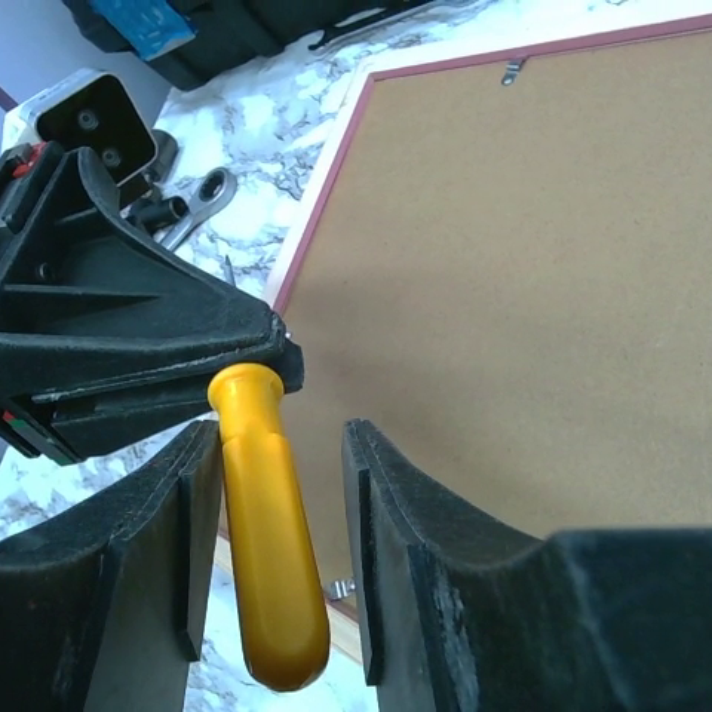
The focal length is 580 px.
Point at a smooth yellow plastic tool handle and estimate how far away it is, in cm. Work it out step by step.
Position in the image: (266, 564)
Endpoints: (229, 532), (306, 522)
Size in the image = √((306 − 229)² + (532 − 522)²) = 78 px
True size ≈ 1.6 cm
Distance = focal length × true size ÷ size in the image = 580 × 1.6 ÷ 78 = 11.9 cm
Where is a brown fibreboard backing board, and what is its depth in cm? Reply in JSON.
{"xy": [570, 297], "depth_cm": 25.7}
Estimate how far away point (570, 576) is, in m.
0.032
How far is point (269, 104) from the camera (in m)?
0.479
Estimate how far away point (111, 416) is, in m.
0.171
